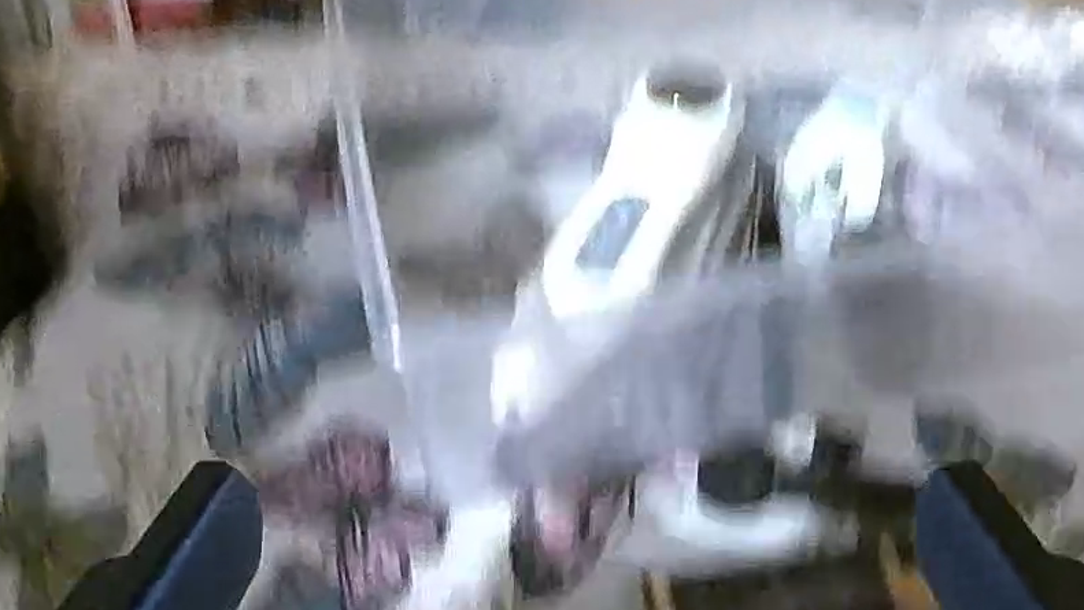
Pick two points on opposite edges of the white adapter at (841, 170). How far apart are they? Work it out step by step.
Real size ≈ 3.9 cm
Edge pixels: (778, 169), (886, 172)
Size in the image = sqrt((886 - 778)^2 + (172 - 169)^2) = 108 px
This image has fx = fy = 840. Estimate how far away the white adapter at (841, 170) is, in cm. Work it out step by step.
Depth = focal length * real size / size in the image = 840 * 3.9 / 108 = 30.3 cm
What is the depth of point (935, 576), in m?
0.100
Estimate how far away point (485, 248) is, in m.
0.274
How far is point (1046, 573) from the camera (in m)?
0.078
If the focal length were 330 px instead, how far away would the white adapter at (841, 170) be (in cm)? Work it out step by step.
Depth = focal length * real size / size in the image = 330 * 3.9 / 108 = 11.9 cm
